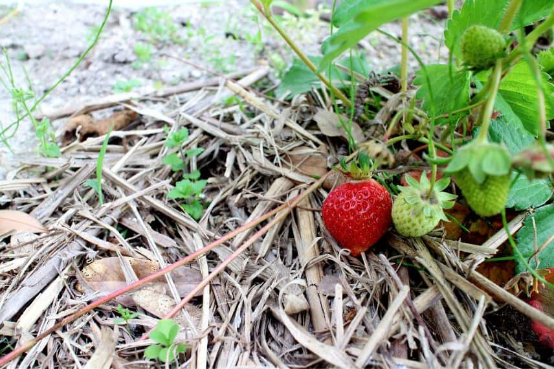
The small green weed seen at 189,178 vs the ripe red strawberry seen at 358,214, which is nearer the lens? ripe red strawberry
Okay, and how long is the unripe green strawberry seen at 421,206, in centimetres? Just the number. 3.2
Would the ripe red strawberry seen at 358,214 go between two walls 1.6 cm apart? No.
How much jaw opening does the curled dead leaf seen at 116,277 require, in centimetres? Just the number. 2.1
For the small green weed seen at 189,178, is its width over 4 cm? No.
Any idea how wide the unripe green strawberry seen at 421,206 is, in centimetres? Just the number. 2.3
